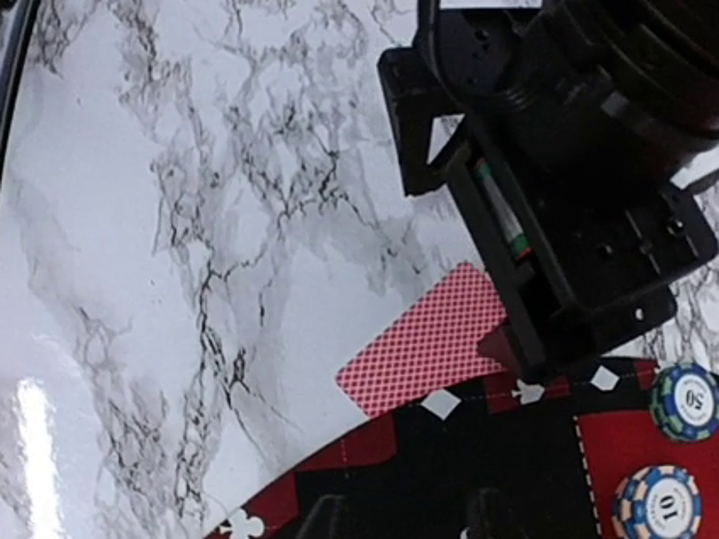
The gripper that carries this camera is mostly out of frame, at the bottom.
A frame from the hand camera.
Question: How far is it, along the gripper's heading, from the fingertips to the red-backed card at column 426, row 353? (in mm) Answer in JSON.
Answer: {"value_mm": 136}

